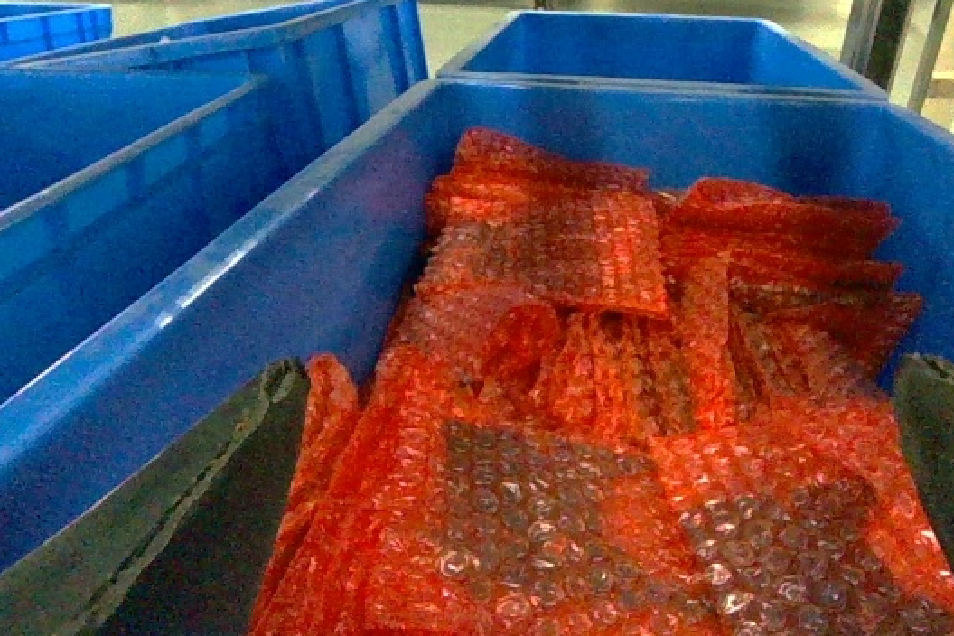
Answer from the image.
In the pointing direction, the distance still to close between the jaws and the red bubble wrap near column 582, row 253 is 12 in.
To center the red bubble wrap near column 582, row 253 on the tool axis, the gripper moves 1 in to the right and 6 in down.
